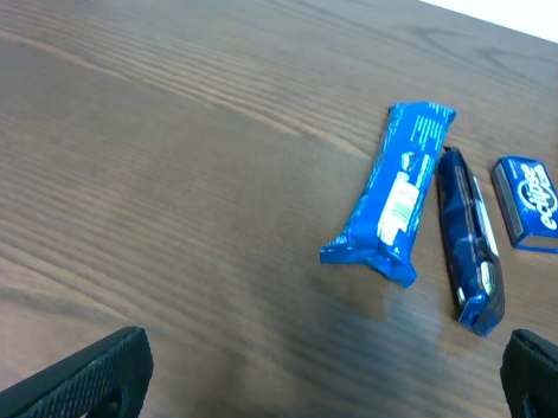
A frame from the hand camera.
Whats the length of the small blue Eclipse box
3.1 inches
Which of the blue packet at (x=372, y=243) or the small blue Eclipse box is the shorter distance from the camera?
The blue packet
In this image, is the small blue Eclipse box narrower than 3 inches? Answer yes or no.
Yes
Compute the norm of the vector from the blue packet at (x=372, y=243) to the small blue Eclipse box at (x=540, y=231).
5.2 inches
